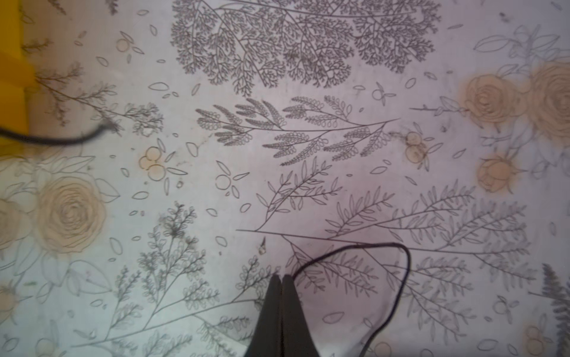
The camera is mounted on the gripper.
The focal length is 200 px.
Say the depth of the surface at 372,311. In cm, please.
10.4 centimeters
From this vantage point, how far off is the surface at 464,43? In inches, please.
4.5 inches
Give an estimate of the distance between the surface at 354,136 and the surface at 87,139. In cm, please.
14.8 centimeters
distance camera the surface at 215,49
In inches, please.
4.5 inches
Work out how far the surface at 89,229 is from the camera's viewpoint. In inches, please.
4.2 inches
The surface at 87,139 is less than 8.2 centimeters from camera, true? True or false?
false
